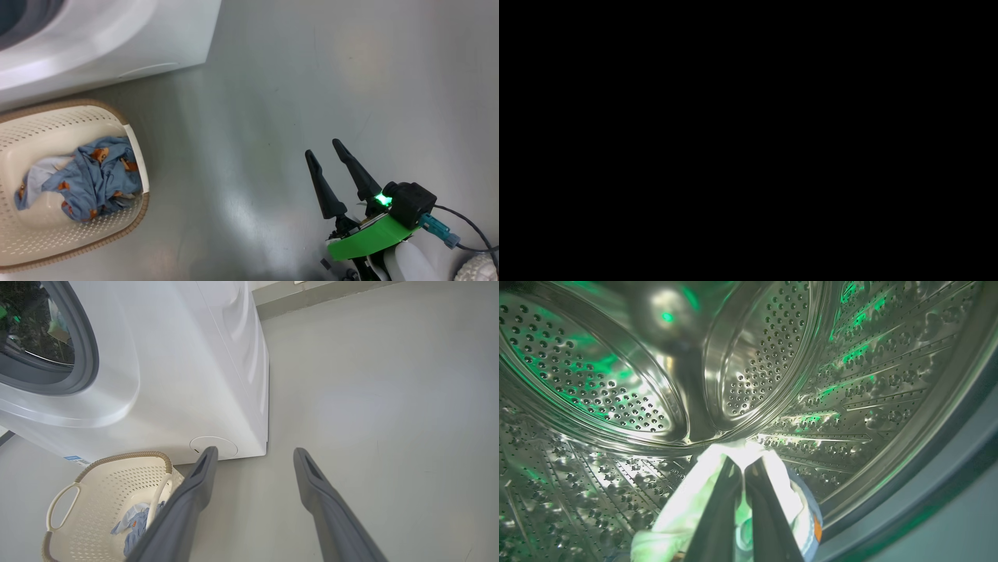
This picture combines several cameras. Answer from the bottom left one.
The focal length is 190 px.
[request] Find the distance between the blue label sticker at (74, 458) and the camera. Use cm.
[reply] 49.8 cm
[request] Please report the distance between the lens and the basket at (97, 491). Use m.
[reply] 0.454 m
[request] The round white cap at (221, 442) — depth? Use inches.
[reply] 15.6 in
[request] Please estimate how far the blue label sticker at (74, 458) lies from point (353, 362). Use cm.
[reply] 80.2 cm
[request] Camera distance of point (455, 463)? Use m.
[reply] 0.310 m
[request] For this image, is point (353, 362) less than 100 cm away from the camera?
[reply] Yes
